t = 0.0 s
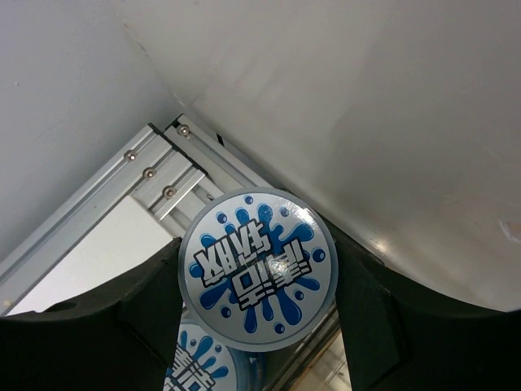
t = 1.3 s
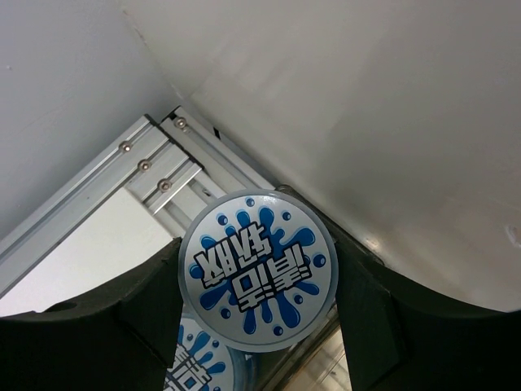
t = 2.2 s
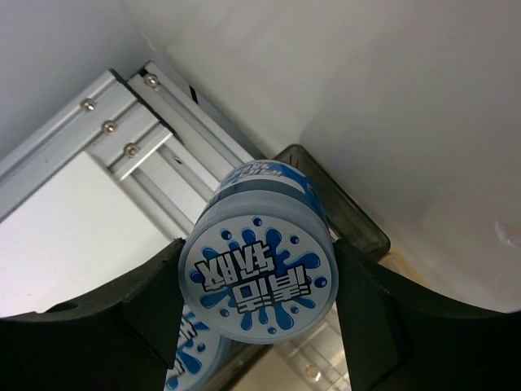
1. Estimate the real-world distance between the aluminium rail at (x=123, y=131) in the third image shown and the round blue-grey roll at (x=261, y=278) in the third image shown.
216mm
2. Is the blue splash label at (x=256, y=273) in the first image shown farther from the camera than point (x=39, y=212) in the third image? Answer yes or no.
no
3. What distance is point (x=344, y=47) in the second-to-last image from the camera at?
116mm
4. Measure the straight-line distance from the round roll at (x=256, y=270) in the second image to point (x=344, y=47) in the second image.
87mm
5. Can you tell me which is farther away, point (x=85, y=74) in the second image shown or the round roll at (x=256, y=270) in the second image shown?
point (x=85, y=74) in the second image shown
